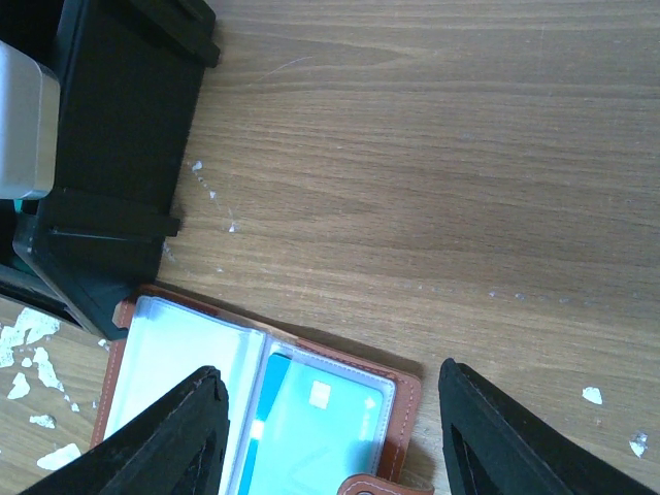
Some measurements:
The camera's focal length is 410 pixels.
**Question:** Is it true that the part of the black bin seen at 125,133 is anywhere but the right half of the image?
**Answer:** Yes

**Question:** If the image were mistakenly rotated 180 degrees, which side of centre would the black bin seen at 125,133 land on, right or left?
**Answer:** Right

